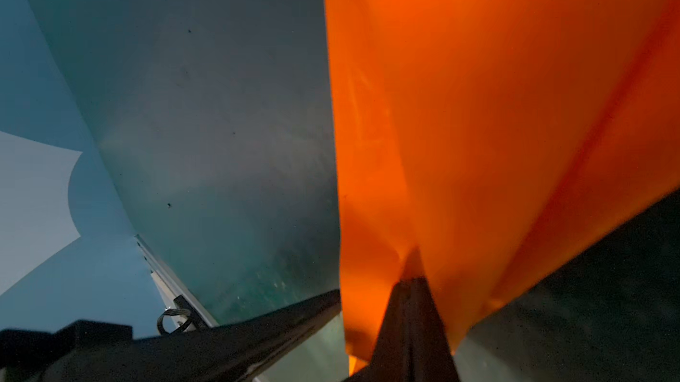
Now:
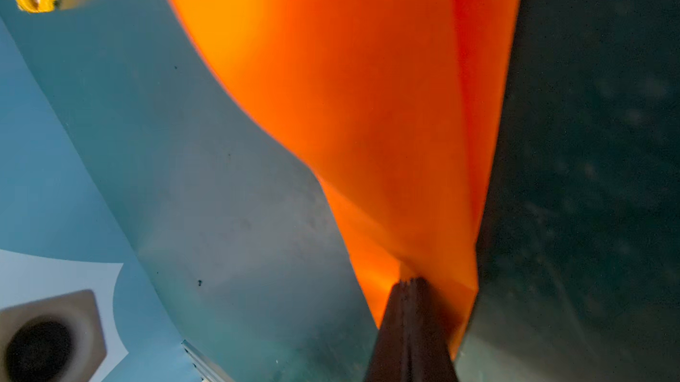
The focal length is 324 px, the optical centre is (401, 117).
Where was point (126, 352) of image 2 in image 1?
[77, 236]
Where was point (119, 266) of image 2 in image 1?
[77, 154]
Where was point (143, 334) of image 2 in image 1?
[96, 222]
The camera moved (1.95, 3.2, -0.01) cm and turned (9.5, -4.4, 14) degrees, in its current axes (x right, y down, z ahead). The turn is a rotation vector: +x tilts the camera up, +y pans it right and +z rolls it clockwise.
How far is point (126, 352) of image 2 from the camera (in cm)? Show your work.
Same point in image 1: (77, 236)
Lens distortion: small, but non-square pixels can throw off triangulation
Depth by eye ≈ 49.5 cm
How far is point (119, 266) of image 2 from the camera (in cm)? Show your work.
Same point in image 1: (77, 154)
Lens distortion: small, but non-square pixels can throw off triangulation
Depth by eye ≈ 50.2 cm
